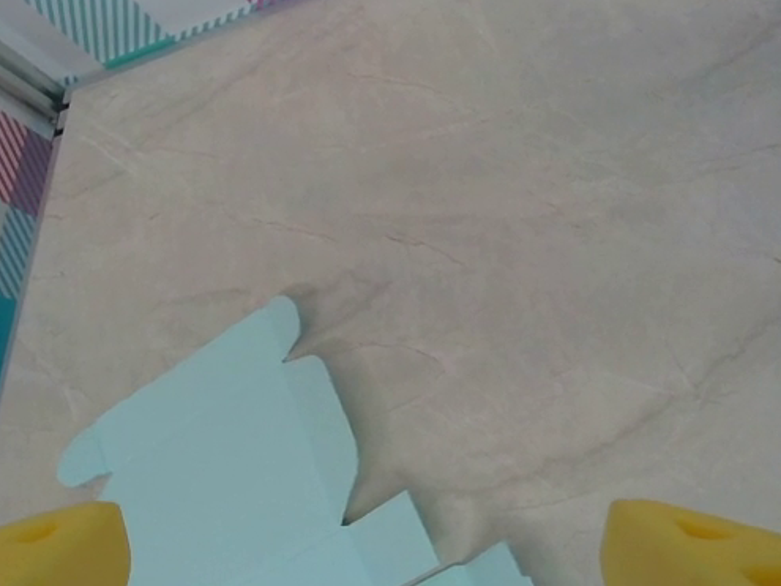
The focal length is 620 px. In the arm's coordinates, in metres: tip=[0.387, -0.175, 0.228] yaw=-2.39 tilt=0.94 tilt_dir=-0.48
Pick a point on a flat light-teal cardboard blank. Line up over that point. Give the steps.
Flat light-teal cardboard blank: pixel (226, 504)
Spot straight below the gripper: (562, 555)
Error right in the picture ≈ -0.180 m
Error up in the picture ≈ 0.030 m
Picture right, in the arm's axes = (cos(yaw), sin(yaw)) = (cos(-2.39), sin(-2.39)) = (-0.731, -0.683)
Picture up, in the arm's axes = (-sin(yaw), cos(yaw)) = (0.683, -0.731)
Move = error right × picture right + error up × picture up = -0.180 × (-0.731, -0.683) + 0.030 × (0.683, -0.731) = (0.152, 0.101) m
Goal = tip + move = (0.387, -0.175) + (0.152, 0.101) = (0.539, -0.074) m
Distance to move = √(0.152² + 0.101²) = 0.182 m
Lined up to begin with (within 0.02 m)? 0.182 ≥ 0.02, so no
